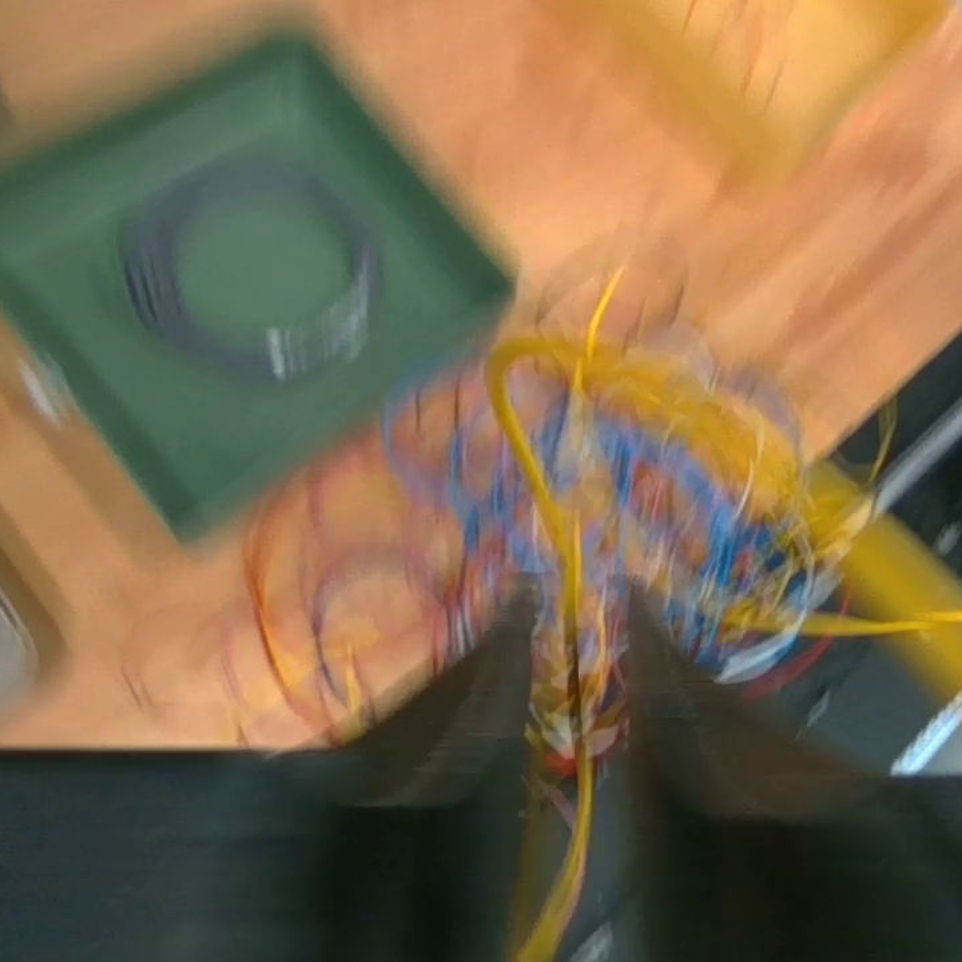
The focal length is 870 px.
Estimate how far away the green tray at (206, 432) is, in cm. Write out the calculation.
Physical span ~ 19.9 cm
Edges: (51, 369), (365, 114)
Span in the image = sqrt((365 - 51)**2 + (369 - 114)**2) = 405 px
Distance from the camera = focal length * physical span / span in the image = 870 * 19.9 / 405 = 42.7 cm
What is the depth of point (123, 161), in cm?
42.4
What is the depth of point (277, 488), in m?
0.390
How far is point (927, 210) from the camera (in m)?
0.588
